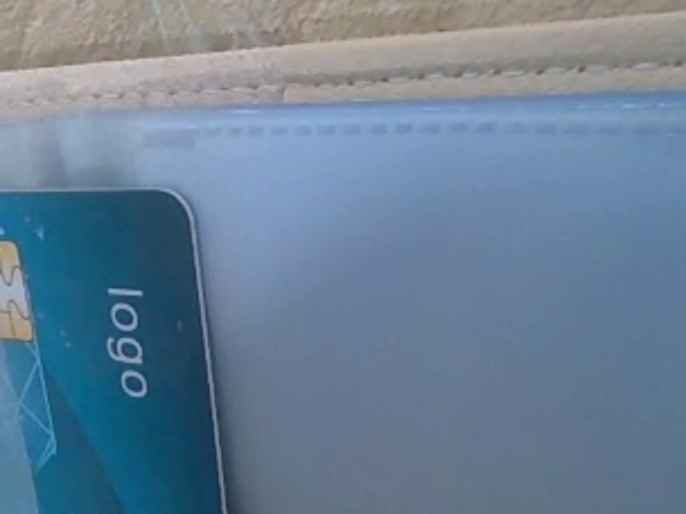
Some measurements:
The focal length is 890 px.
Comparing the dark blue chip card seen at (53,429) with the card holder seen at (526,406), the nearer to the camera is the card holder.
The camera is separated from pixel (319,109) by 8 centimeters.
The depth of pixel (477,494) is 8 centimeters.
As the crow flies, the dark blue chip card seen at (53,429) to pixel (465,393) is 5 centimeters.
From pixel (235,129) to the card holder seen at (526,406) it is 4 centimeters.
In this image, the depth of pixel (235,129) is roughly 8 centimeters.
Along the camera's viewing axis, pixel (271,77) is 8 centimeters out.
